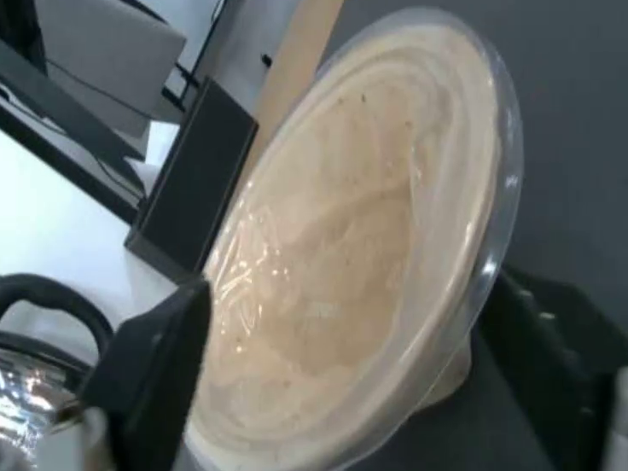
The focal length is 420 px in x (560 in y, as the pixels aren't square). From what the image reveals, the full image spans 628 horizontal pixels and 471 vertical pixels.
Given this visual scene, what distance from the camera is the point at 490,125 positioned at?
4.27 inches

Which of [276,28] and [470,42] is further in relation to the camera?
[276,28]

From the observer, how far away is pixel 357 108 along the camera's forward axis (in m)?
0.183

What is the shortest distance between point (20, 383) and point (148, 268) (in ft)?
0.701

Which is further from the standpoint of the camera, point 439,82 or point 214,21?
point 214,21

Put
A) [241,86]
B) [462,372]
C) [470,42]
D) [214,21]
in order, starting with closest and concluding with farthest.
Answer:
[470,42]
[462,372]
[214,21]
[241,86]

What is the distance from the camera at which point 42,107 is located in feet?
2.158

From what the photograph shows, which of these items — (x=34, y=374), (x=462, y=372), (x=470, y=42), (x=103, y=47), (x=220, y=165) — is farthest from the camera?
(x=103, y=47)

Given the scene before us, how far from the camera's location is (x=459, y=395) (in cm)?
15.3

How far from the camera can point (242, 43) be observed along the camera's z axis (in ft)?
9.761

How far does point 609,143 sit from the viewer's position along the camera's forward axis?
14.5 cm

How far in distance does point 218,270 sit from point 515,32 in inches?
7.30

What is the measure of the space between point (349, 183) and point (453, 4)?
5.83 inches

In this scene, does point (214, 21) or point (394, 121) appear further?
point (214, 21)

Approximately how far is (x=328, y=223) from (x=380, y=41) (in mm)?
65

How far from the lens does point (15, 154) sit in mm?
547

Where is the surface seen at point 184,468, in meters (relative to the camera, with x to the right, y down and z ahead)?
(-0.104, 0.141, 0.326)

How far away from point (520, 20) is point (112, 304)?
574 mm

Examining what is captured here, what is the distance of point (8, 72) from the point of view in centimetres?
64.8

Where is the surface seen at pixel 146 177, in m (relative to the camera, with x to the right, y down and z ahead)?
(-0.225, -0.058, 0.555)

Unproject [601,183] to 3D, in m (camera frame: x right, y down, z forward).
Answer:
(0.097, -0.013, 0.141)

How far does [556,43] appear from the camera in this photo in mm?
185

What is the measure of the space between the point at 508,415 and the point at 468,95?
78mm
